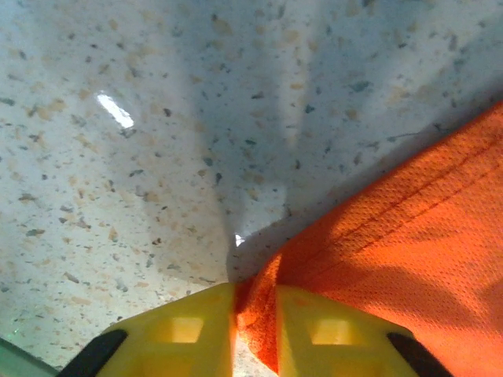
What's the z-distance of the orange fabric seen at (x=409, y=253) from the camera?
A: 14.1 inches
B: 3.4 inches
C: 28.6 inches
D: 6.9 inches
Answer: B: 3.4 inches
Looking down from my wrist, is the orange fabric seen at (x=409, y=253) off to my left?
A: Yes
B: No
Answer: B: No
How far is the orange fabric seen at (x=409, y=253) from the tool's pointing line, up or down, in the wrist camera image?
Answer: 0.7 inches up
